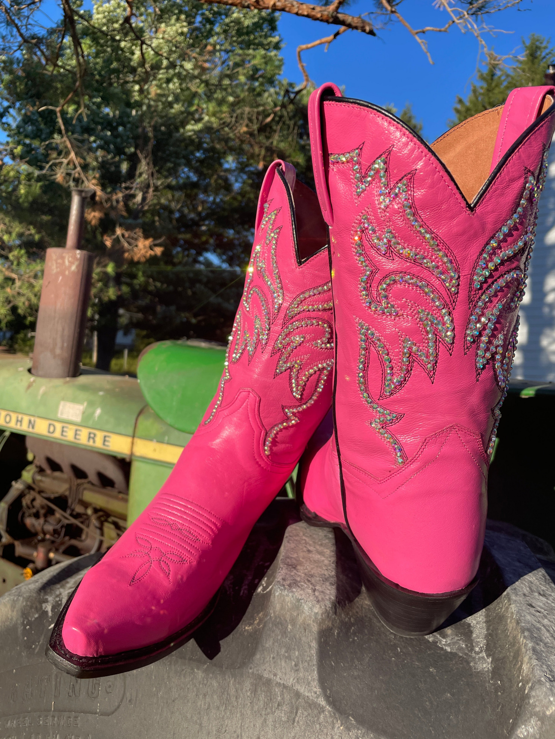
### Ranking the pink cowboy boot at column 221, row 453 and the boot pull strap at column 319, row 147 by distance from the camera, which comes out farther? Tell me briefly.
Farther: the pink cowboy boot

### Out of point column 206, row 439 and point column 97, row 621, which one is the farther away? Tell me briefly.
I think point column 206, row 439.

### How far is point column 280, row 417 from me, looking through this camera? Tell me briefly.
15.5 in, roughly.

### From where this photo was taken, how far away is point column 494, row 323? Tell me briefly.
Approximately 12.3 in.

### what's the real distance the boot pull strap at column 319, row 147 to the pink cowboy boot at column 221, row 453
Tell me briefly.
My estimate is 7.7 in.

